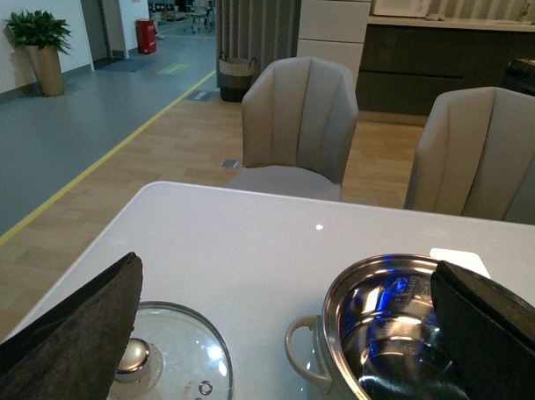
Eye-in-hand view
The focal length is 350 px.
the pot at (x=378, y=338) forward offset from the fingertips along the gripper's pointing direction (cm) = 20.1
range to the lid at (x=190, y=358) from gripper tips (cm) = 41.4
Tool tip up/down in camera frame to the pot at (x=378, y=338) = down
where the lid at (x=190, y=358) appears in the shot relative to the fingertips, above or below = below
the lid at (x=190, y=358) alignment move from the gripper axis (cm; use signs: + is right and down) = (-9.1, 34.4)
